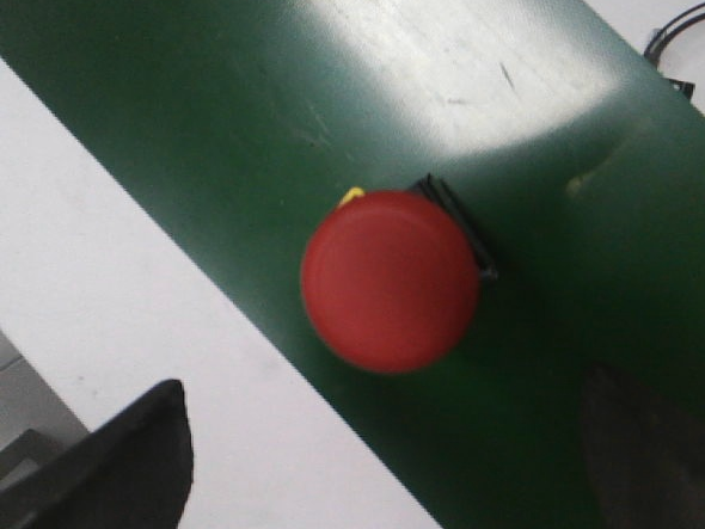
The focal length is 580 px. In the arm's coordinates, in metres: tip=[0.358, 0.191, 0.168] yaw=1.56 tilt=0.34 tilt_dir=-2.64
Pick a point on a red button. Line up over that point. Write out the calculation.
Red button: pixel (388, 277)
Going straight down, the gripper lands at: (425, 342)
Gap right in the picture ≈ 0.000 m
Gap up in the picture ≈ 0.028 m
Picture right, in the arm's axes = (cos(yaw), sin(yaw)) = (cos(1.56), sin(1.56)) = (0.011, 1.000)
Picture up, in the arm's axes = (-sin(yaw), cos(yaw)) = (-1.000, 0.011)
Move = gap right * picture right + gap up * picture up = 0.000 * (0.011, 1.000) + 0.028 * (-1.000, 0.011) = (-0.028, 0.000) m
Goal = tip + move = (0.358, 0.191) + (-0.028, 0.000) = (0.330, 0.191) m
Length of the move = sqrt((-0.028)^2 + 0.000^2) = 0.028 m
Lined up before the move (within 0.02 m)? 0.028 >= 0.02, so no
